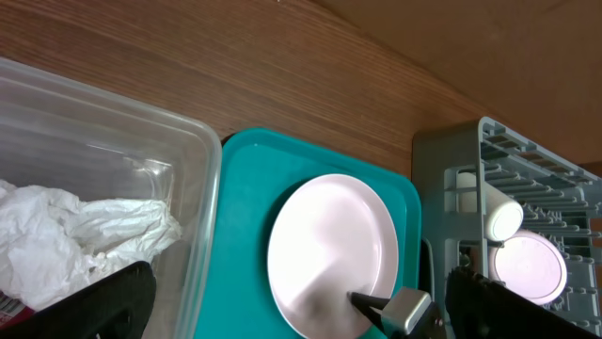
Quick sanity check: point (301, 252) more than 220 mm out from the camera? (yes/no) Yes
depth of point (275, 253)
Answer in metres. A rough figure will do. Approx. 0.33 m
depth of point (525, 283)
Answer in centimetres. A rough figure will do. Approx. 41 cm
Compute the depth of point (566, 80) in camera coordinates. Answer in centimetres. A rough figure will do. Approx. 50 cm
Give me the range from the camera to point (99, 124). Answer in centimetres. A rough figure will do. Approx. 25 cm
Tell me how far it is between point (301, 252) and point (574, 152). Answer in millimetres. Approx. 800 mm
